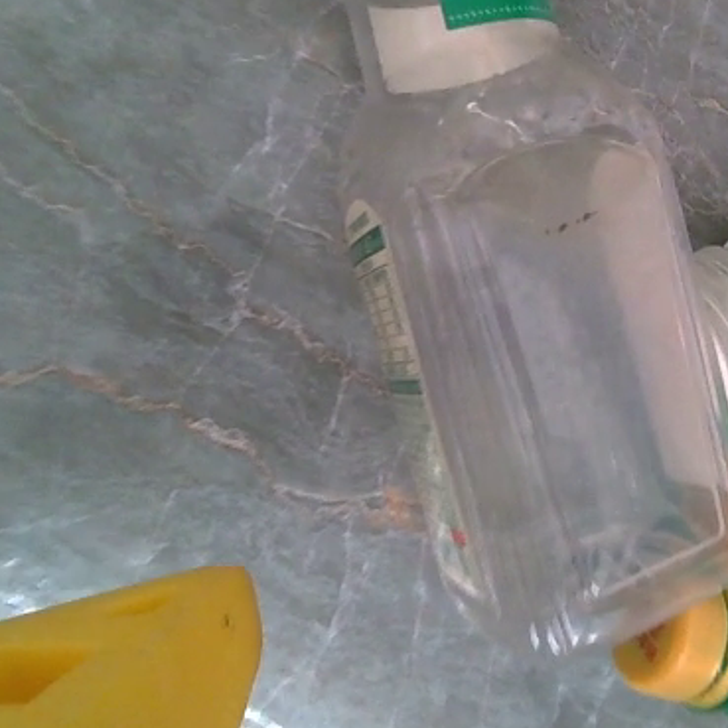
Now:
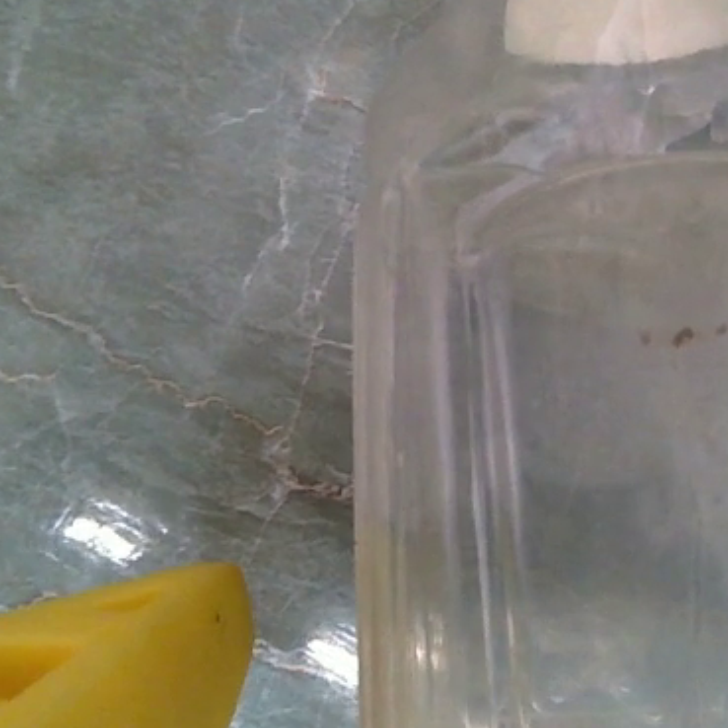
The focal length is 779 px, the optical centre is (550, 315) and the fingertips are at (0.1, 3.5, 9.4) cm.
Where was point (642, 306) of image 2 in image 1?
[541, 216]
